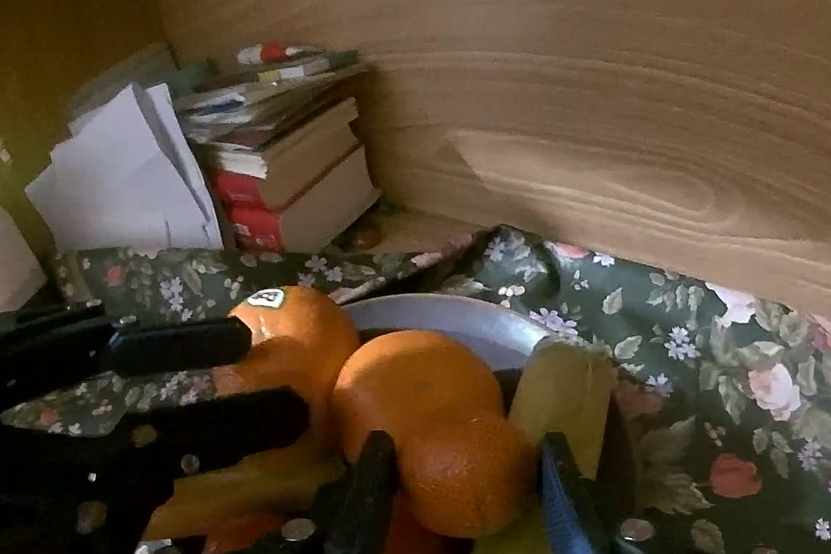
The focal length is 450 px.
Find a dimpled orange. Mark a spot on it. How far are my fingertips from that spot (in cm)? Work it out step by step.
Where the fingertips would meet: pixel (467, 461), depth ~ 12.9 cm
Dimpled orange: pixel (469, 481), depth ~ 10.4 cm
Forward = object depth - fingertip depth = 10.4 - 12.9 = -2.5 cm
Right of the fingertips ~ 0.0 cm
Down from the fingertips ~ -0.2 cm
Distance = sqrt(forward**2 + right**2 + down**2) = sqrt((-2.5)**2 + 0.0**2 + (-0.2)**2) = 2.5 cm
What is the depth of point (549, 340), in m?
0.165
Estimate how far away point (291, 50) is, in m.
0.260
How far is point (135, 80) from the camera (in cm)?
30.9
